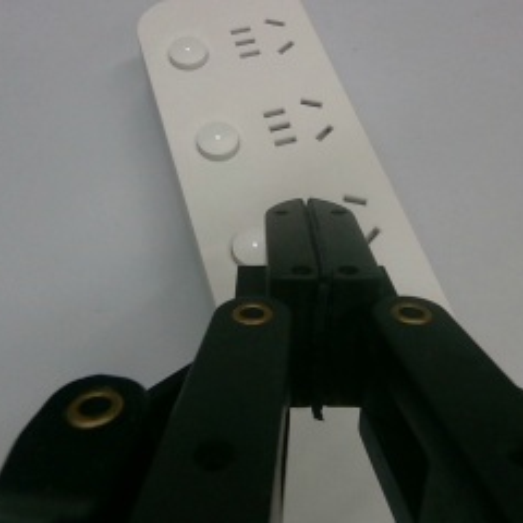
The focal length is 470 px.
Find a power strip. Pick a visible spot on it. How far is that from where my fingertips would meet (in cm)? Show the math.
Where the fingertips would meet: at (293, 241), depth: about 10.8 cm
Power strip: at (266, 138), depth: about 16.6 cm
Forward = object depth - fingertip depth = 16.6 - 10.8 = 5.8 cm
Right of the fingertips: about -0.7 cm
Down from the fingertips: about -3.9 cm
Straight-line distance = sqrt(forward^2 + right^2 + down^2) = sqrt(5.8^2 + (-0.7)^2 + (-3.9)^2) = 7.0 cm
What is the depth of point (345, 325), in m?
0.09
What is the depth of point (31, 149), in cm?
19.5
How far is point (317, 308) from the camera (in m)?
0.09
